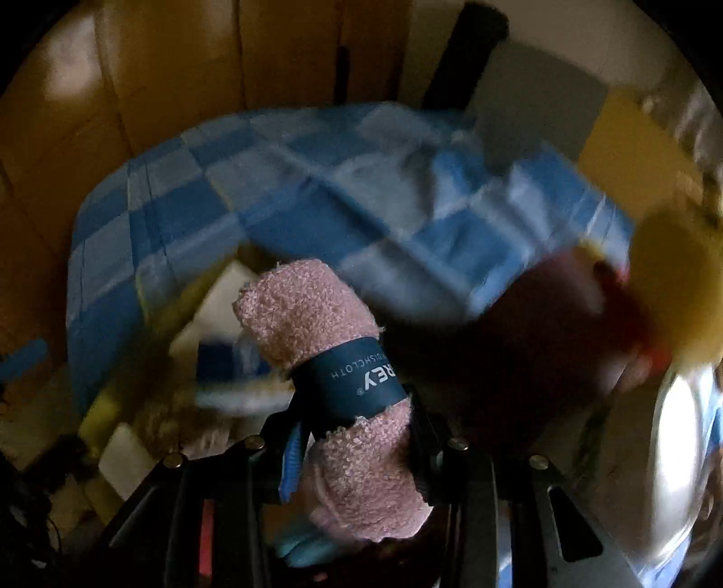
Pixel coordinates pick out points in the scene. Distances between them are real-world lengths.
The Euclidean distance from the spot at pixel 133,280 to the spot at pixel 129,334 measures 3 inches.
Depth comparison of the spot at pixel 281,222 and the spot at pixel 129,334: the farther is the spot at pixel 281,222.
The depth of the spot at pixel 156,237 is 12 inches.
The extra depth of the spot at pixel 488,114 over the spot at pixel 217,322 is 15 inches.
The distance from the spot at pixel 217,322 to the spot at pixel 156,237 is 9 inches.
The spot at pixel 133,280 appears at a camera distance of 10 inches.
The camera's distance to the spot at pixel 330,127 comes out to 20 inches.
